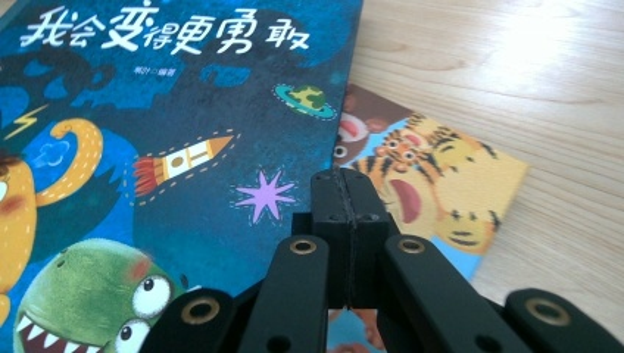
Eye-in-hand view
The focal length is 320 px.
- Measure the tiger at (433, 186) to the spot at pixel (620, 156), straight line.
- 9 cm.
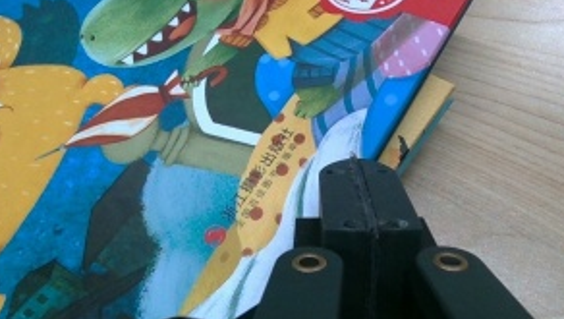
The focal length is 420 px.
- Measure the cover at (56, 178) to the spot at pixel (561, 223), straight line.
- 15 cm.
